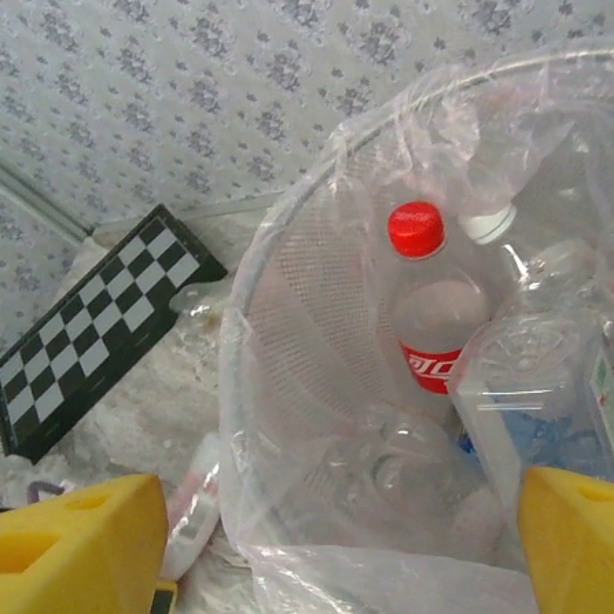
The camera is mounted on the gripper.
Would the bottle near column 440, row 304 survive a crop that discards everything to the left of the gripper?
yes
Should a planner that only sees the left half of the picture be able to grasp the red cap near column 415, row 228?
no
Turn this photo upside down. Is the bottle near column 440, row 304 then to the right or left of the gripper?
left
